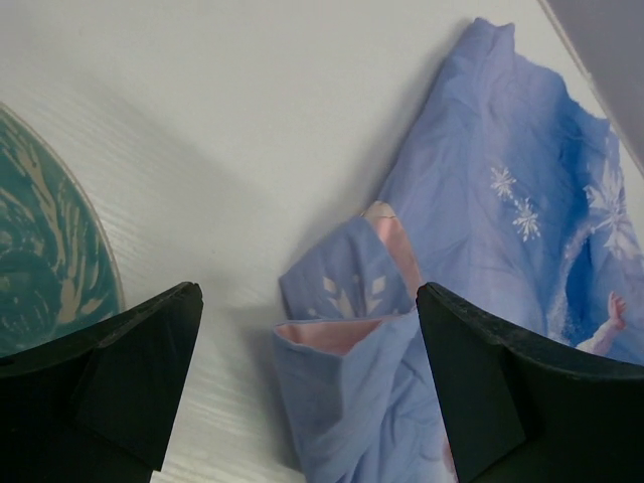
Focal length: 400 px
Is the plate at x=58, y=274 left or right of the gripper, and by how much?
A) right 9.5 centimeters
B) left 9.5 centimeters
B
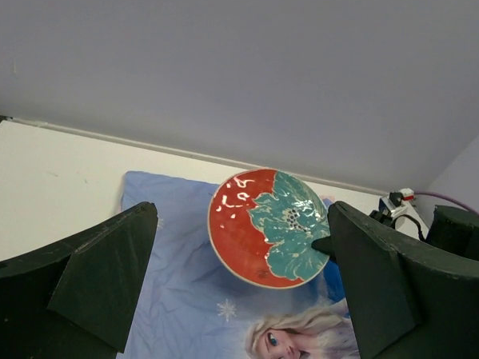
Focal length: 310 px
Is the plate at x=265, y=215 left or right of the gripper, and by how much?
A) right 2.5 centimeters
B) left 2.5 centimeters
A
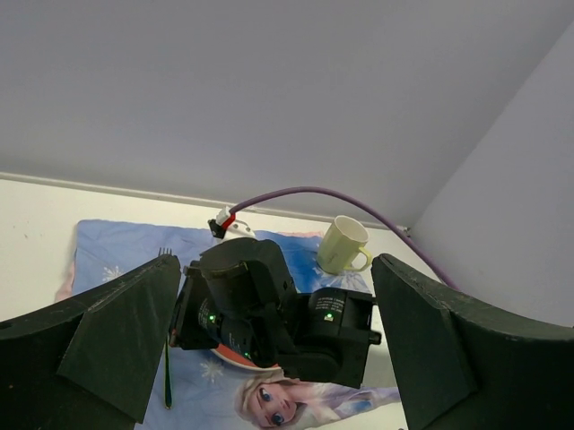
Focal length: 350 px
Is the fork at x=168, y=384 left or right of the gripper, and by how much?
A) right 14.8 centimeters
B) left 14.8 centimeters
B
